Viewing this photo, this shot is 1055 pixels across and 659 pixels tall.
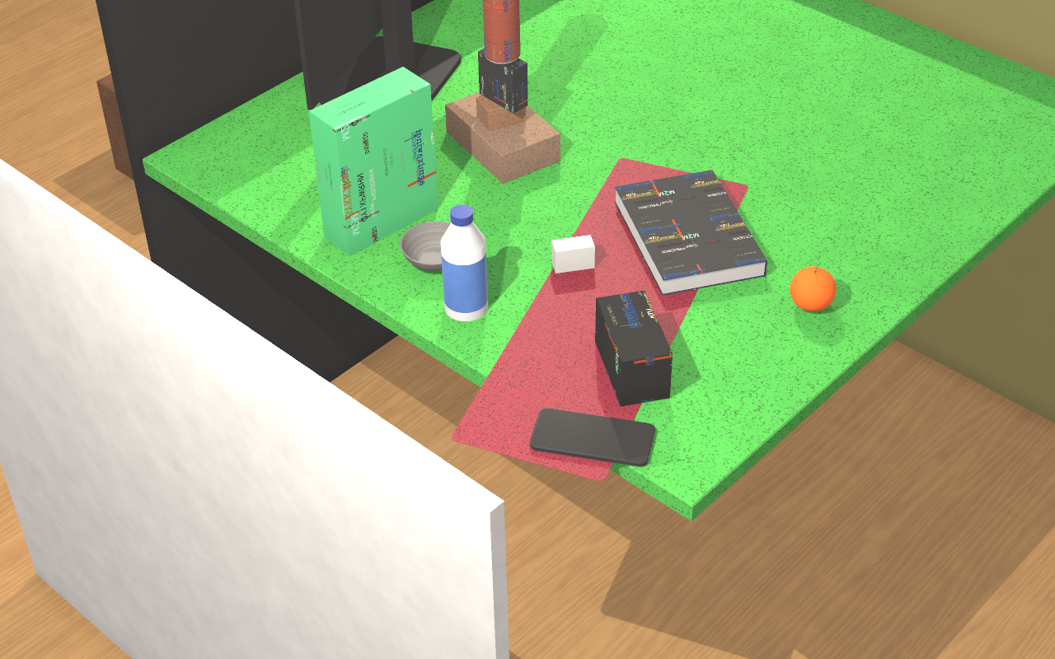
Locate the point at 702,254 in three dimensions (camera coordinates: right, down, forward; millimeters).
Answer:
(243, -103, 2277)

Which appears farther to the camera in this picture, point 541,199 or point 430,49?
point 430,49

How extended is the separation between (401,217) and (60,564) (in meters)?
0.84

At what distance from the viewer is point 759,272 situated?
2.28 metres

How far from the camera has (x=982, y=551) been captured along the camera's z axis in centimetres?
279.5

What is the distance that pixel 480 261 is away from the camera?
85.21 inches

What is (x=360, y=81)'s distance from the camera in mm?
2648

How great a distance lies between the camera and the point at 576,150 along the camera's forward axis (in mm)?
2515

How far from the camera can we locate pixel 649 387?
208.1 centimetres

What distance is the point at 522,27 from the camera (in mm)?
2785

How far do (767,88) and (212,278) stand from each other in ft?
3.18

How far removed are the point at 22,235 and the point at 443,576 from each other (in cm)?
73.8

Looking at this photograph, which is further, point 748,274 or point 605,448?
point 748,274

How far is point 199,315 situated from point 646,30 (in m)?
1.22

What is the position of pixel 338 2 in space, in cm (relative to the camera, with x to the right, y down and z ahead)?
(-27.7, -47.9, 239.9)

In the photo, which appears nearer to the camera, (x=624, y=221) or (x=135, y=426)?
(x=135, y=426)

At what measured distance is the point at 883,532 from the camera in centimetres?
283.0

